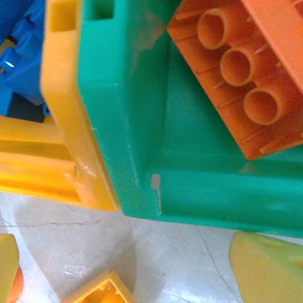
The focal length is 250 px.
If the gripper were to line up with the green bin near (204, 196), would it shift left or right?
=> right
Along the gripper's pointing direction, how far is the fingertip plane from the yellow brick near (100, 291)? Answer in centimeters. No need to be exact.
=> 1
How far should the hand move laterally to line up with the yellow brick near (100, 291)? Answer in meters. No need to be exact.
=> left 0.01
